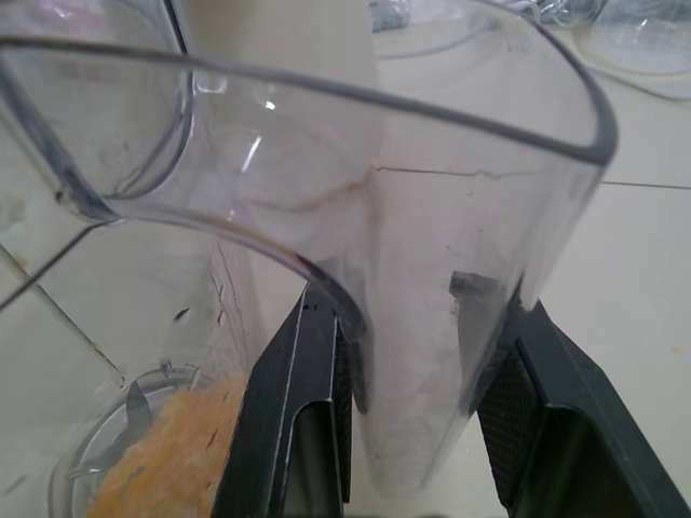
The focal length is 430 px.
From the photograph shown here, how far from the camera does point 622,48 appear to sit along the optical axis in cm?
36.4

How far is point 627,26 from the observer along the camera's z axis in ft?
1.252

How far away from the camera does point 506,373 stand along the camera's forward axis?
6.9 cm

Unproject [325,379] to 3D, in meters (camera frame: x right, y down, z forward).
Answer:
(-0.002, 0.018, 0.063)

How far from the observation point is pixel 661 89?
0.320 meters

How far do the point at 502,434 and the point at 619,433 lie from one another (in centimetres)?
1.8

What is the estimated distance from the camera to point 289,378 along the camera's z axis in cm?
6.3

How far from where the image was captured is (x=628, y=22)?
0.383 meters

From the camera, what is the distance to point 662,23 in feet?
1.281

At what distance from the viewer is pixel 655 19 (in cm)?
38.8

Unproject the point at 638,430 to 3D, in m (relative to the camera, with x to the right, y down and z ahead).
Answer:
(0.041, 0.024, 0.058)

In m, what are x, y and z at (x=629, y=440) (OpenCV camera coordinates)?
(0.039, 0.025, 0.057)

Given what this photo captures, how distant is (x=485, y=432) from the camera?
0.258 ft
